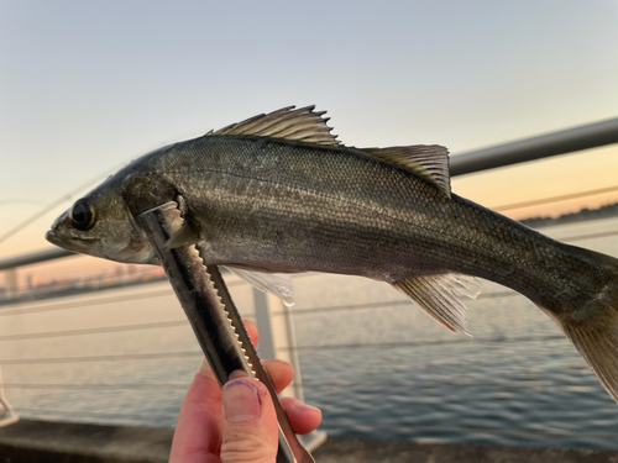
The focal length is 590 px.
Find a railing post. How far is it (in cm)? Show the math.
Position in the image: (282, 348)
Edge pixels: (255, 288), (315, 447)
Size in the image = √((315 - 255)² + (447 - 288)²) = 170 px
Real size ≈ 65.0 cm
Distance from the camera = focal length · real size / size in the image = 590 · 65.0 / 170 = 225.6 cm
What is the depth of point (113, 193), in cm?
80.0
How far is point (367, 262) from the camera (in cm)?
73.3
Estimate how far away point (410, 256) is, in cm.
72.9
